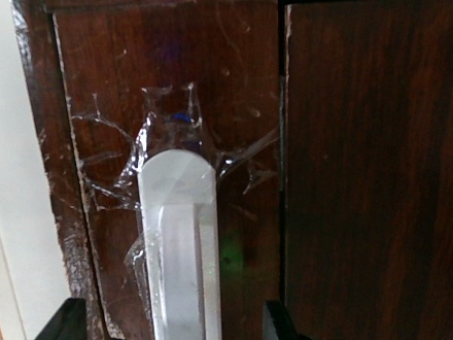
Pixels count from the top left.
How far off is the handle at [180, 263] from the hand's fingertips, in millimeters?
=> about 35 millimeters
